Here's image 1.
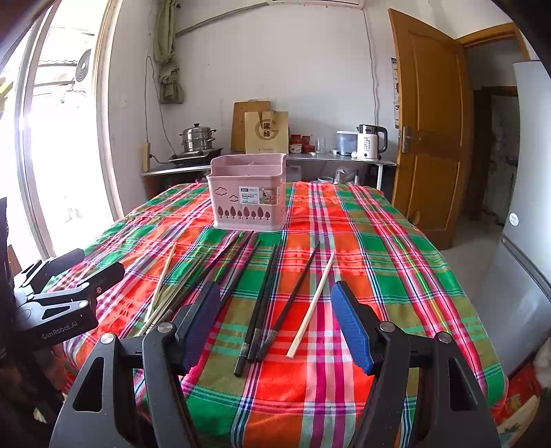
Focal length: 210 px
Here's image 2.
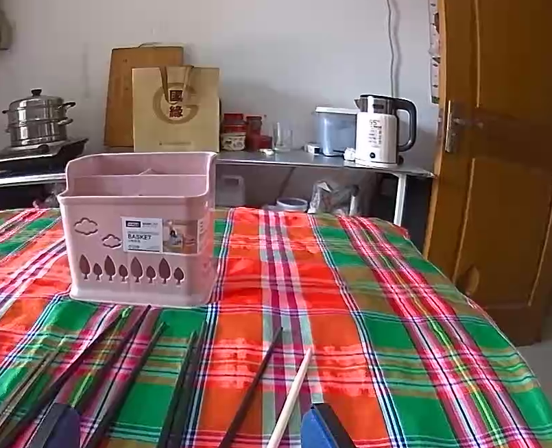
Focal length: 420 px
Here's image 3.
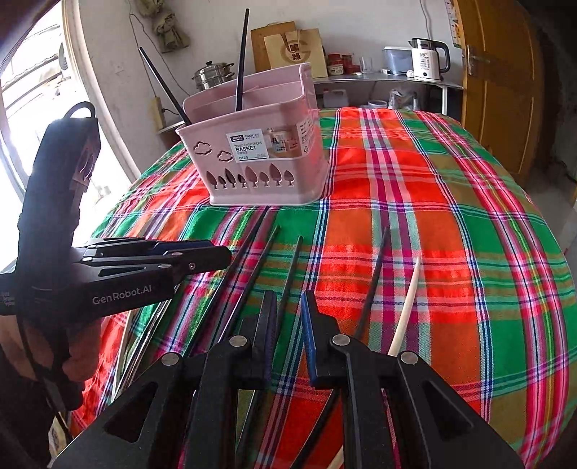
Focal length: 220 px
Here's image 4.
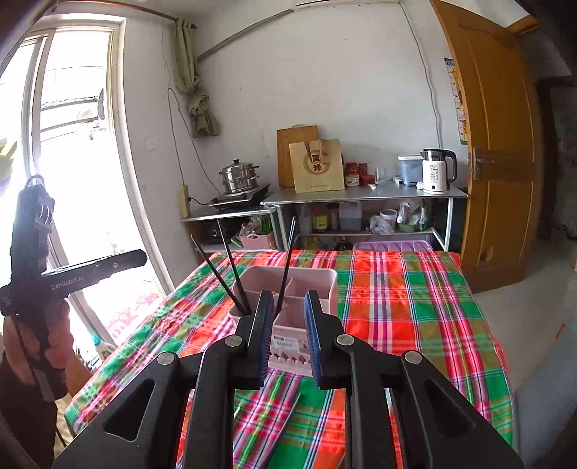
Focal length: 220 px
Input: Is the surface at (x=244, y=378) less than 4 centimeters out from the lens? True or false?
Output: False.
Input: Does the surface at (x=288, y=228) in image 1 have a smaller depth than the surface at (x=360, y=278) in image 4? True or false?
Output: True.
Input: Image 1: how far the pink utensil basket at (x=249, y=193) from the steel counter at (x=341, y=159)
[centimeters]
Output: Approx. 109 centimeters.
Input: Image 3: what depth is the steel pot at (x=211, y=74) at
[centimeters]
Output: Approx. 102 centimeters.
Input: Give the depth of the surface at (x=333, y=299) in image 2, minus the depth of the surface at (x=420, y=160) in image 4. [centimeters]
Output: -67 centimeters.
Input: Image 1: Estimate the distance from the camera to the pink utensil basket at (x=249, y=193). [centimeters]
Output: Approx. 39 centimeters.
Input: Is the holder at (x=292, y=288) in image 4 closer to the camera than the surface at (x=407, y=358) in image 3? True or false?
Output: False.
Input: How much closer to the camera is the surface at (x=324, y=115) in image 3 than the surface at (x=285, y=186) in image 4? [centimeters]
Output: 119 centimeters.
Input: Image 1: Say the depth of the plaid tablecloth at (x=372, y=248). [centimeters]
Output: Approx. 34 centimeters.
